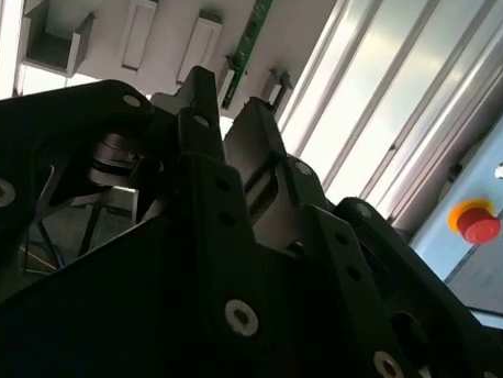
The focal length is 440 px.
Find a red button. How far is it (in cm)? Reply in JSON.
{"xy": [478, 225], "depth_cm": 34.4}
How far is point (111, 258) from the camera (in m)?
0.073
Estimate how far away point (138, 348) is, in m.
0.061
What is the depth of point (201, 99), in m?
0.132
